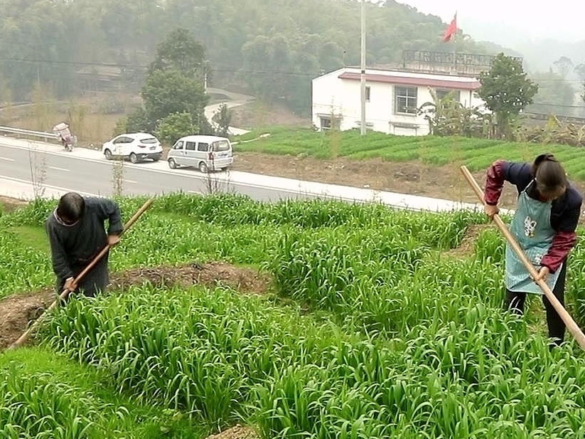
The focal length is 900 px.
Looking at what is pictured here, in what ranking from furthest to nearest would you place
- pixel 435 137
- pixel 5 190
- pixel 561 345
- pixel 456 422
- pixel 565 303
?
pixel 435 137
pixel 5 190
pixel 565 303
pixel 561 345
pixel 456 422

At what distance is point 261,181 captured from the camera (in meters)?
26.2

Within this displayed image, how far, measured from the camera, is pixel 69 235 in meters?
7.20

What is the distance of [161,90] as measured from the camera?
34.2 m

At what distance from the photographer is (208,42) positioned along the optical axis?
56966mm

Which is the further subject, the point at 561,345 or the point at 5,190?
the point at 5,190

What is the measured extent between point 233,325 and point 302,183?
19.5 metres

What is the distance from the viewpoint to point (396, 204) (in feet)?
69.1

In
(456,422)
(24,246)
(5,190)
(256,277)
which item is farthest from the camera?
(5,190)

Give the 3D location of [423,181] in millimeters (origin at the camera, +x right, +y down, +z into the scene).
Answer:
(3689, -1090, 25362)

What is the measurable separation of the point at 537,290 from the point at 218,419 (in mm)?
2211

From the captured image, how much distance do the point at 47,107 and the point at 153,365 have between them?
33908mm

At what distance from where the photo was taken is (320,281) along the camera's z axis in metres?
7.73

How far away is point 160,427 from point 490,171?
105 inches

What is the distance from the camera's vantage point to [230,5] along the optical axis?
60074 millimetres

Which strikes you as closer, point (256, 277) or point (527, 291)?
point (527, 291)

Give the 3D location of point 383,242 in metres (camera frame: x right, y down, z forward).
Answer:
(0.88, 0.22, 8.72)

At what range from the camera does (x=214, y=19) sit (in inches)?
2282

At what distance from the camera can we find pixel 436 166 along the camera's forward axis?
26.1 metres

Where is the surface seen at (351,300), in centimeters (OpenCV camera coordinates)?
(47, 65, 724)

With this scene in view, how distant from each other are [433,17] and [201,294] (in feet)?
227

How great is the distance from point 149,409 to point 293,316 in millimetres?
1422

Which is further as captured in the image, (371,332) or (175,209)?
(175,209)
